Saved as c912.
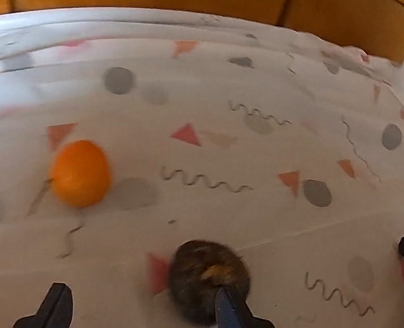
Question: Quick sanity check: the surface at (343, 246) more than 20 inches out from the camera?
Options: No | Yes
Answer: No

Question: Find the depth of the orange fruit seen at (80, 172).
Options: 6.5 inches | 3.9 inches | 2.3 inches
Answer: 6.5 inches

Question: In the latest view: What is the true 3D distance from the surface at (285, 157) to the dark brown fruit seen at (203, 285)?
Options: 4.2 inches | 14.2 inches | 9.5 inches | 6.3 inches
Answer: 6.3 inches

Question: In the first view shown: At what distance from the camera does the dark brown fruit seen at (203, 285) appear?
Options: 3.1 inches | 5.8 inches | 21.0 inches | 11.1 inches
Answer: 5.8 inches

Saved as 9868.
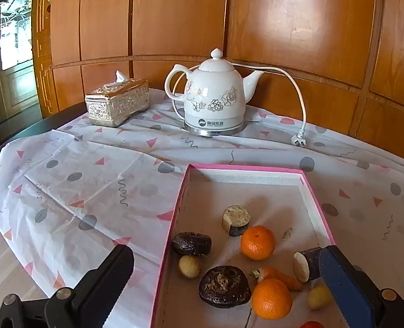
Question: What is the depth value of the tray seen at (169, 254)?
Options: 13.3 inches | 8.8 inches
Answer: 8.8 inches

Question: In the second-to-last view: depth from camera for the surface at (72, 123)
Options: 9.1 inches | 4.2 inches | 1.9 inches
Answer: 9.1 inches

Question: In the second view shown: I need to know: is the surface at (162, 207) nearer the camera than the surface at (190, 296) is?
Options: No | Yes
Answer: No

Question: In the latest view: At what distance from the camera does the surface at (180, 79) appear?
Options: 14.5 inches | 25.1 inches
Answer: 25.1 inches

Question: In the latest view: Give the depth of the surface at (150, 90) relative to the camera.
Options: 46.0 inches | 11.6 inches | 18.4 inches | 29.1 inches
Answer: 29.1 inches

